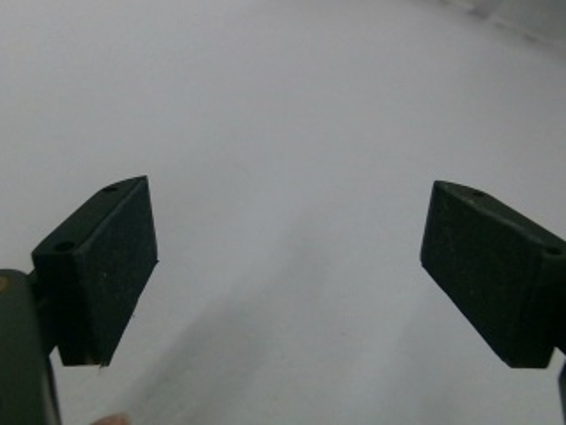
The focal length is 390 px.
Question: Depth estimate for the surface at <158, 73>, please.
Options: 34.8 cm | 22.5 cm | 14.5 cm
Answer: 22.5 cm

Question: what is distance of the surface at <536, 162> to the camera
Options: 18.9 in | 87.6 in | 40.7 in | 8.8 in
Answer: 8.8 in

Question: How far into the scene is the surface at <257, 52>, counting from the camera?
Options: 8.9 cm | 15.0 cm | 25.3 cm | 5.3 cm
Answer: 25.3 cm

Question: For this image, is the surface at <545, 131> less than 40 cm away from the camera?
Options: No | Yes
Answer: Yes

